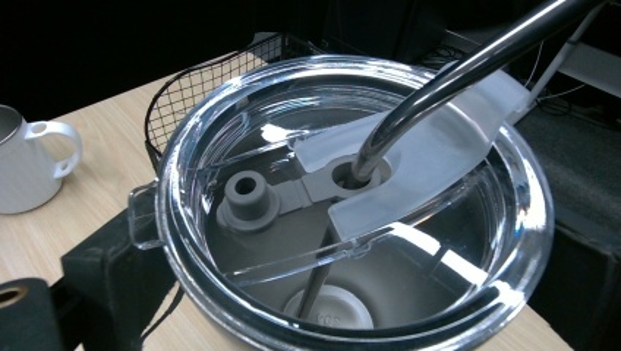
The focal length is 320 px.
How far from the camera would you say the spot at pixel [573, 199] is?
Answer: roughly 1335 millimetres
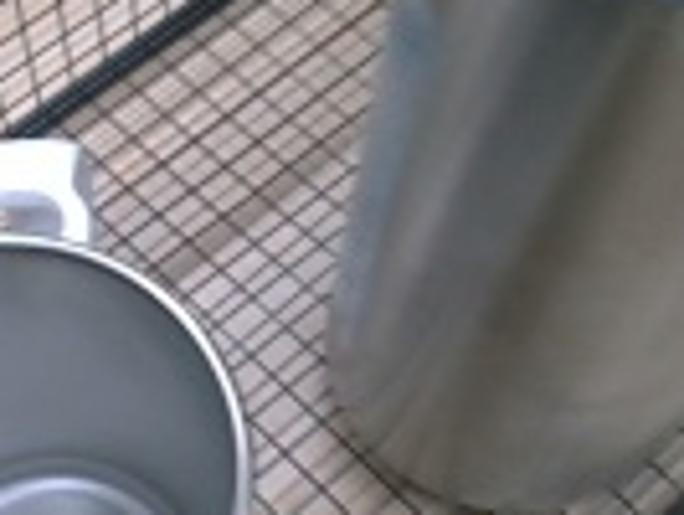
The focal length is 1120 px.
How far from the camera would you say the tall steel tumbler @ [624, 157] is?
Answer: roughly 161 millimetres
